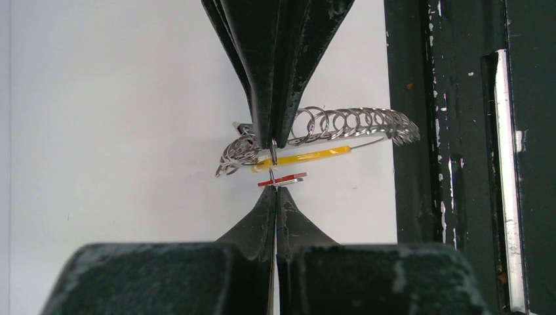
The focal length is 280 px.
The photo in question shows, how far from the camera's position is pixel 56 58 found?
0.504 m

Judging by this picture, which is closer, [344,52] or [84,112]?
[344,52]

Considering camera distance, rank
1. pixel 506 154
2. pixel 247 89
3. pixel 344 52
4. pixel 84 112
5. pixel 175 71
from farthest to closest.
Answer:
pixel 84 112 → pixel 175 71 → pixel 344 52 → pixel 506 154 → pixel 247 89

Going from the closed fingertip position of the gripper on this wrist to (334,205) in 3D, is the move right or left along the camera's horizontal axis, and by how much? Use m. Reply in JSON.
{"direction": "right", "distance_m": 0.061}

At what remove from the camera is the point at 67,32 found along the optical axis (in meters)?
0.494

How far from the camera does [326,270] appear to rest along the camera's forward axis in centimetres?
3.2

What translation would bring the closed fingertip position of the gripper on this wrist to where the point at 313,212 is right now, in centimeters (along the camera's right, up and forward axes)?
(3.9, -4.2, 16.7)

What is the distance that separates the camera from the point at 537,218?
0.237 m

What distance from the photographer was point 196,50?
1.262 ft

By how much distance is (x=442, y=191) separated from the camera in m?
0.267

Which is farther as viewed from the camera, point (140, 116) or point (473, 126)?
point (140, 116)

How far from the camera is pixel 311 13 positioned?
0.087m

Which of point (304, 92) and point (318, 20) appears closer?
point (318, 20)

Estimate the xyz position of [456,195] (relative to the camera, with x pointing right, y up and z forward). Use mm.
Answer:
(165, -34, 263)

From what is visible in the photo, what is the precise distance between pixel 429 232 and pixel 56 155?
0.591m

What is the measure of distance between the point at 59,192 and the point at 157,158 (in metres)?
0.235

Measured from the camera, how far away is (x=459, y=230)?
261 mm

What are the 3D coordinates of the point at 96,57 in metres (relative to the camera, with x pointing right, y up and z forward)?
(-0.305, 0.170, 0.464)

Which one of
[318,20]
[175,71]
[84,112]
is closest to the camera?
[318,20]

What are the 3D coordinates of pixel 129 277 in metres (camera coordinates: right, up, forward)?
(-0.017, -0.013, 0.031)

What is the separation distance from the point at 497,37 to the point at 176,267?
0.326 metres

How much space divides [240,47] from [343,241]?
0.258 m

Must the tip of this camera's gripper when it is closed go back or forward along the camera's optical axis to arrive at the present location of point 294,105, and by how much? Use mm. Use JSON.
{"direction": "back", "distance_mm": 30}

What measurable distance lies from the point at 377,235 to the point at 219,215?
0.631 feet

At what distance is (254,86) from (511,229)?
0.268 m

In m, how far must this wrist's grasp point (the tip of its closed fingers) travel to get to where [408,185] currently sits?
0.188

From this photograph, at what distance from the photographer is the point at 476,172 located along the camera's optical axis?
257 millimetres
